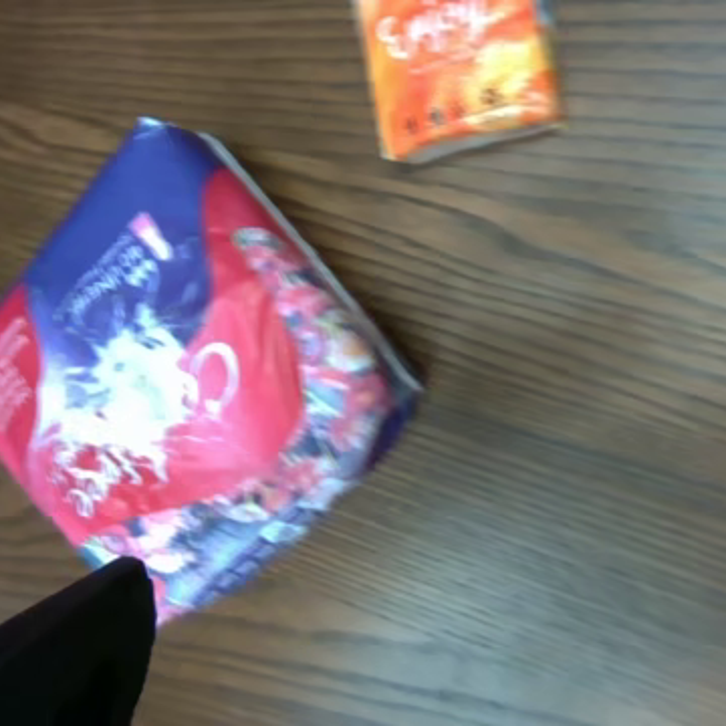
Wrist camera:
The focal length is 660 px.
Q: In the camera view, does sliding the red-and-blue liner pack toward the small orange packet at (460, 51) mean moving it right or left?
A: right
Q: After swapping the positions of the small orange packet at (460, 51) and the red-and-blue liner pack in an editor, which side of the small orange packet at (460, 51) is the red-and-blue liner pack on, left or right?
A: right
